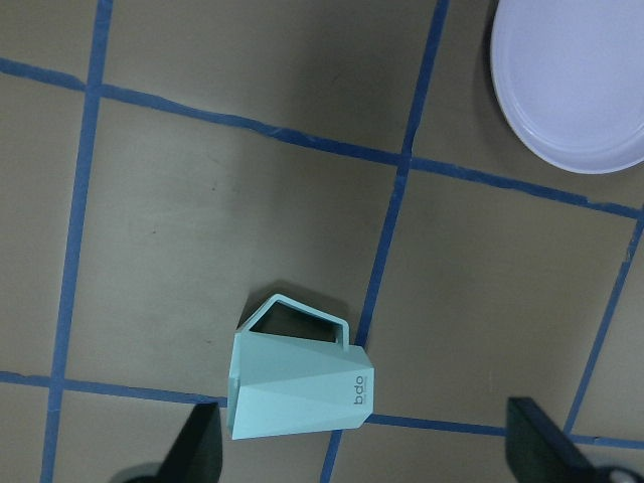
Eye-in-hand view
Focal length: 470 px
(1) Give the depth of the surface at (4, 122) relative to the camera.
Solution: approx. 32.7 cm
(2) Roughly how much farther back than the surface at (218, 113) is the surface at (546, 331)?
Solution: approx. 9.6 cm
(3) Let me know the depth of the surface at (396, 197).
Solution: approx. 38.9 cm
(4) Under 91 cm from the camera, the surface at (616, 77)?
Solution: yes
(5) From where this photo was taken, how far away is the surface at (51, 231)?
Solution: approx. 34.9 cm
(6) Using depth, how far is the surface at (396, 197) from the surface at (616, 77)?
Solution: approx. 21.0 cm
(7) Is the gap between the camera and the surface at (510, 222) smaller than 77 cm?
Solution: yes
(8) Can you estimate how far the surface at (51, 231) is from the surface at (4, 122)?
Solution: approx. 8.3 cm
